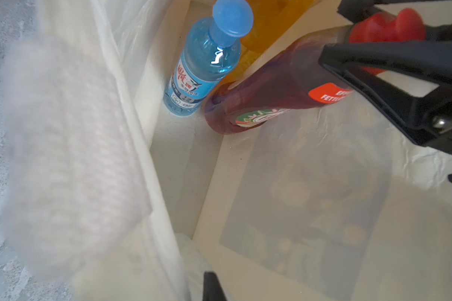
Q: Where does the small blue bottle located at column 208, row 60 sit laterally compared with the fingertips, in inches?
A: right by 0.5 in
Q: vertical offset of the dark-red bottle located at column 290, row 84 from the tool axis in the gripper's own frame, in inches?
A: up by 1.6 in
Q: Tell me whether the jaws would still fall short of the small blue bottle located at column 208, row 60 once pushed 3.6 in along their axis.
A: yes
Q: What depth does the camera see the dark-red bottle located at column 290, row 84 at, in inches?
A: 7.1 in
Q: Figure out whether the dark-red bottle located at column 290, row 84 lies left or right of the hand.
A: right
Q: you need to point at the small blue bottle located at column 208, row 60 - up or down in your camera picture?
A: up
